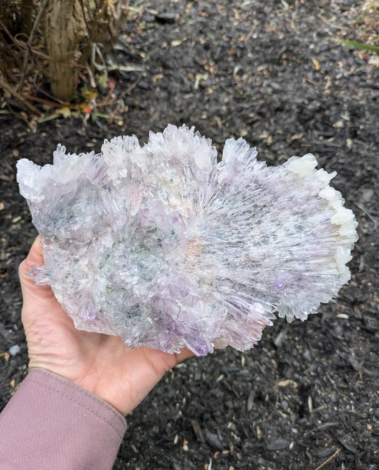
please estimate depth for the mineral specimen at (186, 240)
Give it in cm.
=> 35.1 centimeters, roughly.
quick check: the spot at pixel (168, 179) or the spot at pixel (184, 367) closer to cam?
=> Closer: the spot at pixel (168, 179)
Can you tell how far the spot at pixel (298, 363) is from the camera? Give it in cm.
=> Around 44.7 centimeters.
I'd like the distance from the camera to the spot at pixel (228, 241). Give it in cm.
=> Depth: 35.4 centimeters.
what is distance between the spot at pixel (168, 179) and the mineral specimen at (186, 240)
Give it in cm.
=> approx 3.6 centimeters
